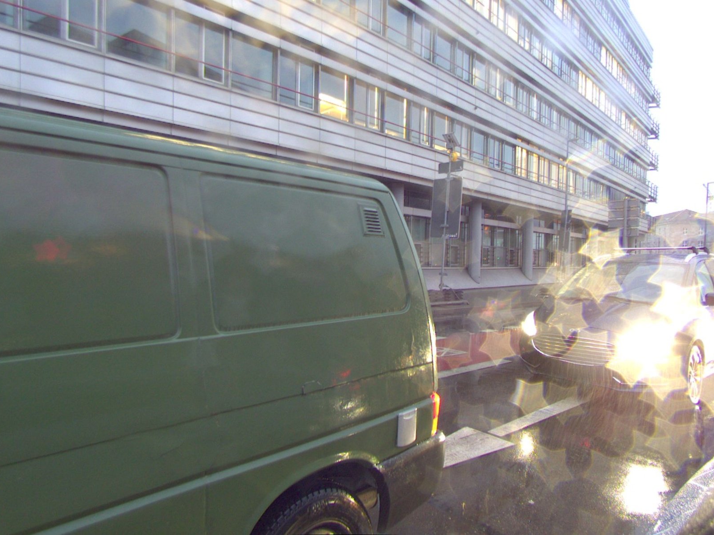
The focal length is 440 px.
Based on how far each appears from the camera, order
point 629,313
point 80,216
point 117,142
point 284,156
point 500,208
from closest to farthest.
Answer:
point 80,216, point 117,142, point 284,156, point 629,313, point 500,208

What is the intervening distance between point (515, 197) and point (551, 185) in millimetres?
4322

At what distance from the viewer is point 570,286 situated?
6.65 metres

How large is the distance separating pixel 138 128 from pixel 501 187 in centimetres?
2200

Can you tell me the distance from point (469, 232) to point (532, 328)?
16.8m

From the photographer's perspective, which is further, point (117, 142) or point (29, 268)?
point (117, 142)

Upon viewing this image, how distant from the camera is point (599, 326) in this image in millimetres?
4883

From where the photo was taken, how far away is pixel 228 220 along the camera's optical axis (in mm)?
1382

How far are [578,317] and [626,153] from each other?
38.7 meters

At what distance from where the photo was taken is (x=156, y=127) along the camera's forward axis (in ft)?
4.72

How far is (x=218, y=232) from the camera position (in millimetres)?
1333

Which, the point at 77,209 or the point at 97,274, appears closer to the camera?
the point at 77,209

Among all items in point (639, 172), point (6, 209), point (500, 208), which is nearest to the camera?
point (6, 209)

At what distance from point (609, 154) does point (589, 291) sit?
32466 millimetres

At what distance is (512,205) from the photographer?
24.3 metres

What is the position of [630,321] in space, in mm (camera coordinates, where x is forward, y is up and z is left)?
(4912, -566, -2981)

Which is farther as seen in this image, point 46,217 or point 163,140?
point 163,140

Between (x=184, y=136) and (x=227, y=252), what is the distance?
478 mm

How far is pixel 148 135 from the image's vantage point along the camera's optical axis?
137cm

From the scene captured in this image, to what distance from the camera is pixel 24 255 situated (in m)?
0.99

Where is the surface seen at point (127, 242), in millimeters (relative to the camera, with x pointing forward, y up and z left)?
(1174, 64, 616)

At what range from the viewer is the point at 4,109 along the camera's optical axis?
1.14 m

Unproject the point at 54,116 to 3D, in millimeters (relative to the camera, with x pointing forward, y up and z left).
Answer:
(1244, 417, 867)
